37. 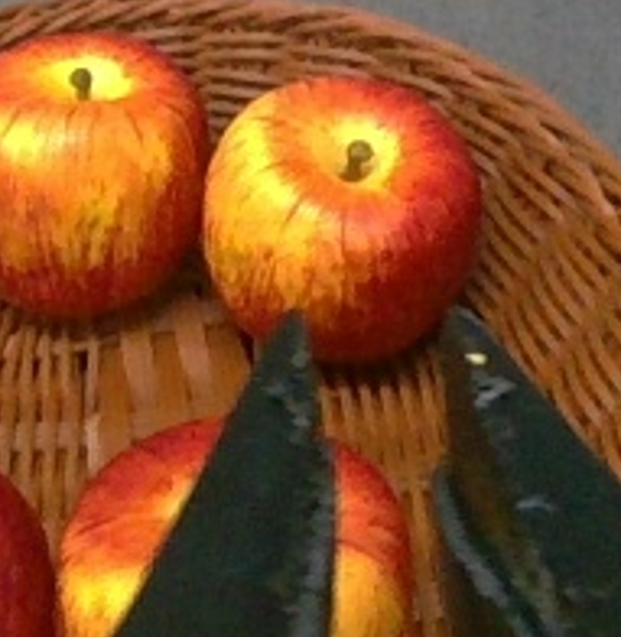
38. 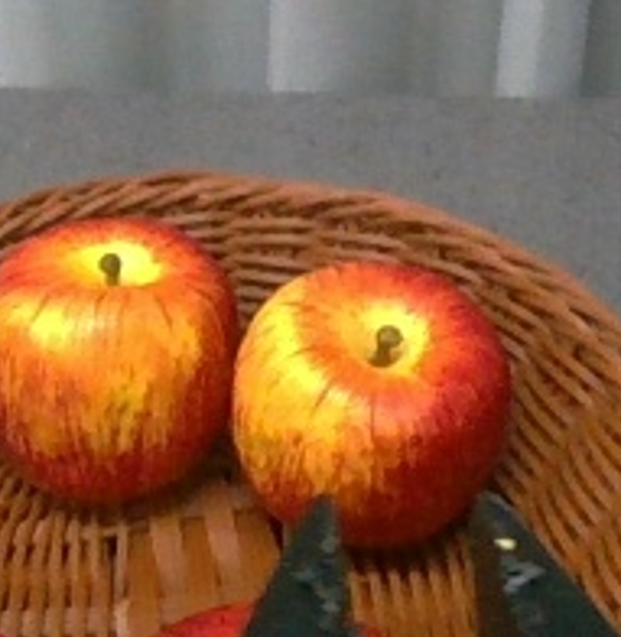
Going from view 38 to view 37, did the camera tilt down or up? down
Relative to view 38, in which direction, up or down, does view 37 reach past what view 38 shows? down
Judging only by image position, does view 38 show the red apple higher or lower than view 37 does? lower
